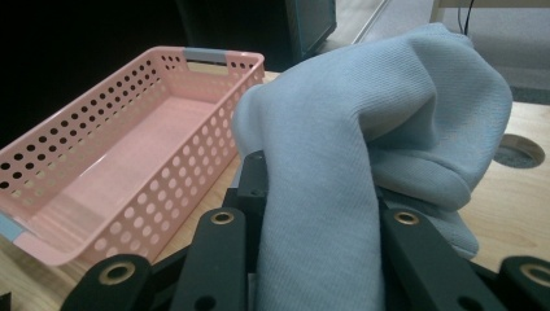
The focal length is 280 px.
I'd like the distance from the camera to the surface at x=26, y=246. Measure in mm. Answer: 213mm, roughly.
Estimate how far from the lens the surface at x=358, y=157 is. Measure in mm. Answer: 69mm, roughly.
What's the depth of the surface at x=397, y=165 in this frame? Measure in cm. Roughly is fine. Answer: It's roughly 10cm from the lens.
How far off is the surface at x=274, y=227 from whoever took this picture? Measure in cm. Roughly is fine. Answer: It's roughly 7cm from the lens.
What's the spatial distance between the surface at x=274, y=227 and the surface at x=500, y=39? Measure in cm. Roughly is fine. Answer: 204cm or so.
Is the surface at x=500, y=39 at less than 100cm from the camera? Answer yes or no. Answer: No
